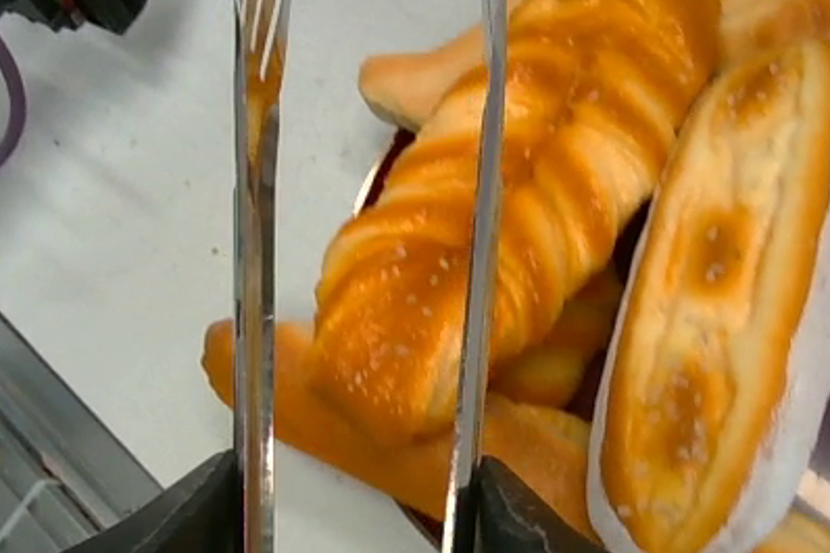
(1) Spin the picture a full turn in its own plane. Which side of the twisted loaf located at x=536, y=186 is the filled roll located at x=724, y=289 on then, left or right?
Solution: right
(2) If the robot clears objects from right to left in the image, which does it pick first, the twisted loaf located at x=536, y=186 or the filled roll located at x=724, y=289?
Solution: the filled roll
